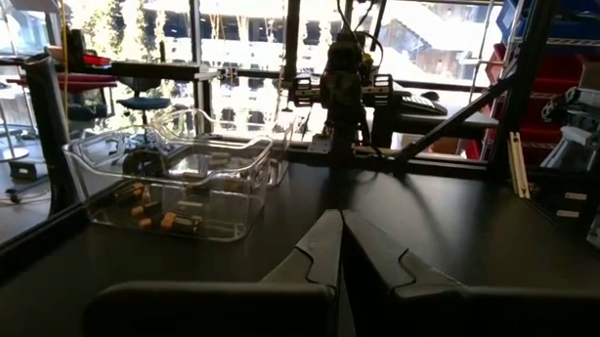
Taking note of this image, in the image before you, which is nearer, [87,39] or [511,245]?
[511,245]

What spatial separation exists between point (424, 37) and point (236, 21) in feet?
4.739

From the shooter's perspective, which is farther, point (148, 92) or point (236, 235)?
point (148, 92)

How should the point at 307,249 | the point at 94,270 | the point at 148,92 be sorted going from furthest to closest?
the point at 148,92 → the point at 94,270 → the point at 307,249

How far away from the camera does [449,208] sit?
1.751 ft

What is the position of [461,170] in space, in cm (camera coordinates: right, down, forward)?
(36.7, 0.4, 71.1)

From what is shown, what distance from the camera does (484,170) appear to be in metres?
0.711

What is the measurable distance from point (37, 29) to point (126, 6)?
89.9cm

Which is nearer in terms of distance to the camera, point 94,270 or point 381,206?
point 94,270

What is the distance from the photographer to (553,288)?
35.6cm

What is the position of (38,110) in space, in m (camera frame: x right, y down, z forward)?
(-1.634, -0.360, 1.980)

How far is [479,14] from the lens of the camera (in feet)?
7.259

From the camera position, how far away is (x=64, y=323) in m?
0.285

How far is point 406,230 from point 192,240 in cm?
30.0

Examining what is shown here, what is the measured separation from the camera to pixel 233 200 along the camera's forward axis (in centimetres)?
44.8

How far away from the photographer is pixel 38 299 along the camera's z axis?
0.311 m

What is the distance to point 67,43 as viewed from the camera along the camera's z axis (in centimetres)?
199.4

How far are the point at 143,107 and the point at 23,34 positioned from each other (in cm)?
103.5

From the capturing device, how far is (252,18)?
249.1 cm

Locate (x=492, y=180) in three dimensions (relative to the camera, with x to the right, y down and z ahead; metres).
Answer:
(0.417, 0.025, 0.676)

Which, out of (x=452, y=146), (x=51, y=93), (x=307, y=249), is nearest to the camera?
(x=307, y=249)

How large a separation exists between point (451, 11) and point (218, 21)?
5.771 ft

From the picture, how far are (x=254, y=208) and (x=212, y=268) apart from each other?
12.8 centimetres
